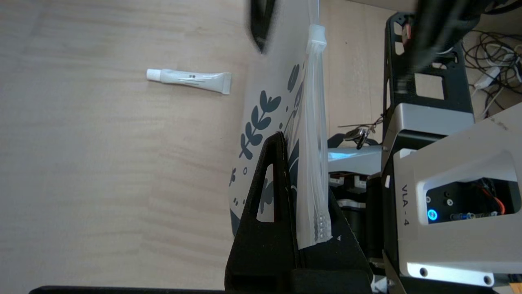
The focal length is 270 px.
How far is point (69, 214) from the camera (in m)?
0.197
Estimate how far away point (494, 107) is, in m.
1.281
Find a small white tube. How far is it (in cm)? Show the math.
Pixel: (214, 82)
Endpoints: (148, 79), (230, 83)
Size in pixels = √((230 - 148)² + (83 - 79)²) = 82 px
True size ≈ 7.4 cm
Depth = focal length · true size / size in pixels = 270 · 7.4 / 82 = 24.4 cm
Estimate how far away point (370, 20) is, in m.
1.339
